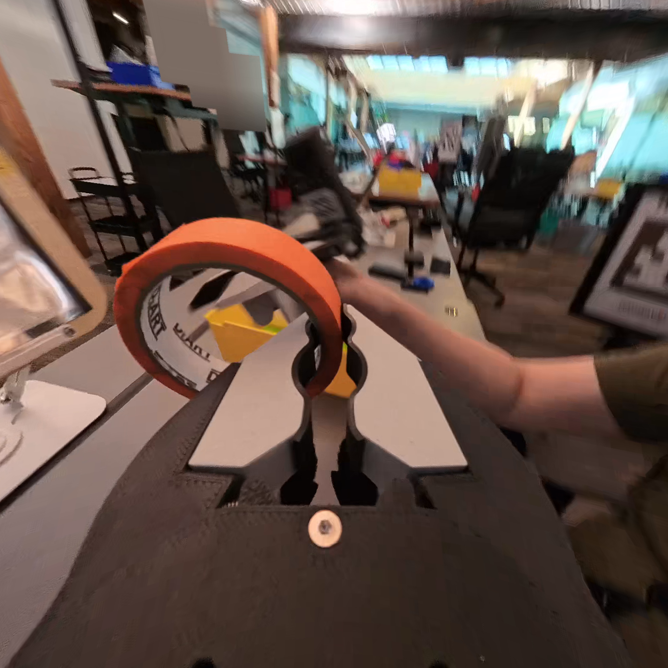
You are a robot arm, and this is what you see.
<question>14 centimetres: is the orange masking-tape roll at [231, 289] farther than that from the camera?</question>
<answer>yes</answer>
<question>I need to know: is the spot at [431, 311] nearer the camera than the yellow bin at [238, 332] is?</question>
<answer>no</answer>
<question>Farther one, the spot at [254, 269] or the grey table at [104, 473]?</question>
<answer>the grey table at [104, 473]</answer>
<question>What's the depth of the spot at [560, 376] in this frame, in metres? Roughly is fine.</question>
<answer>about 0.35 metres</answer>
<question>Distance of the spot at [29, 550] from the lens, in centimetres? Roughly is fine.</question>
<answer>about 26 centimetres</answer>
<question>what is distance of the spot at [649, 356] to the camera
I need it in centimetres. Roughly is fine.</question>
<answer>about 31 centimetres</answer>
